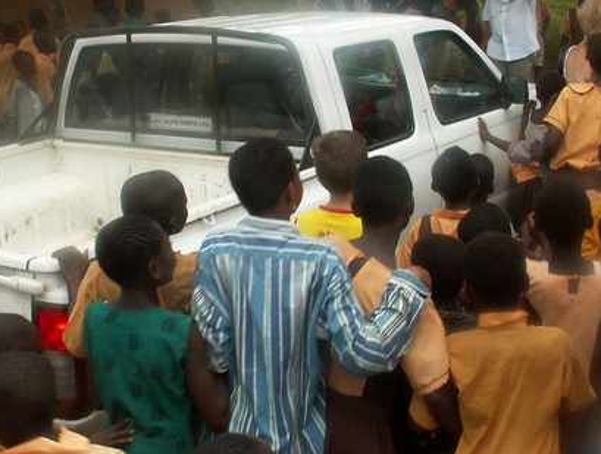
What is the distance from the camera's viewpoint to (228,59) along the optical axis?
4888mm

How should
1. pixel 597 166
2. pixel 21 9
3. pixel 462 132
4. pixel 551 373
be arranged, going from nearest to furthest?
pixel 551 373, pixel 597 166, pixel 462 132, pixel 21 9

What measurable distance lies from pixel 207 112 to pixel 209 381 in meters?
2.36

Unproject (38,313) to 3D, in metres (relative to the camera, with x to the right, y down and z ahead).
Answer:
(-0.89, 0.29, 3.31)

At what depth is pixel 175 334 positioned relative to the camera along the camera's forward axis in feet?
9.27

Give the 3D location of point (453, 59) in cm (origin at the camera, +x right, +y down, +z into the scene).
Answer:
(93, -102, 592)

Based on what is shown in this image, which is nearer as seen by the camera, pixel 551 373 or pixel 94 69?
pixel 551 373

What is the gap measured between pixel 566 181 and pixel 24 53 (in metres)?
4.89

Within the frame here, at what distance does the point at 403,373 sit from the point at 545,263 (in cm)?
66

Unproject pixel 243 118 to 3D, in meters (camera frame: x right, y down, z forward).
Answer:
(-0.29, -0.54, 4.85)

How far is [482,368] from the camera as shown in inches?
109

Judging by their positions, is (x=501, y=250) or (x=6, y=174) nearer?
(x=501, y=250)

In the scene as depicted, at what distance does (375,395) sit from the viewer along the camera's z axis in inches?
117

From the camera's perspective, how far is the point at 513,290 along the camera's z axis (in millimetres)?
2786

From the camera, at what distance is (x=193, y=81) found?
496 cm

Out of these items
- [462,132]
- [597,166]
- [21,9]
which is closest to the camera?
[597,166]

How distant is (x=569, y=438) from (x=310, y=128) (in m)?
2.06

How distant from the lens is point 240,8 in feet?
88.8

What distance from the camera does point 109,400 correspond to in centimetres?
293

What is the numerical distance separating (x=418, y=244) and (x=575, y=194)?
21.0 inches

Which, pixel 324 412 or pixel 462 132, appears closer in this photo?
pixel 324 412

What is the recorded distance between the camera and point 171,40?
4.95m

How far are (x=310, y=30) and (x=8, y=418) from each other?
2.95 m
